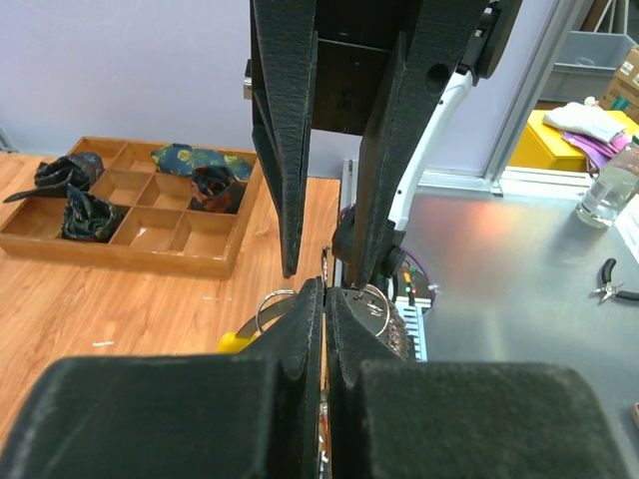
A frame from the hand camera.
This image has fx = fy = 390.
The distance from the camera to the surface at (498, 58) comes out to 16.8 inches.
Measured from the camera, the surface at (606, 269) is 24.6 inches away.
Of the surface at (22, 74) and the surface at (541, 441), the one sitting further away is the surface at (22, 74).
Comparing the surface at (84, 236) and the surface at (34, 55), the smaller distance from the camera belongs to the surface at (84, 236).
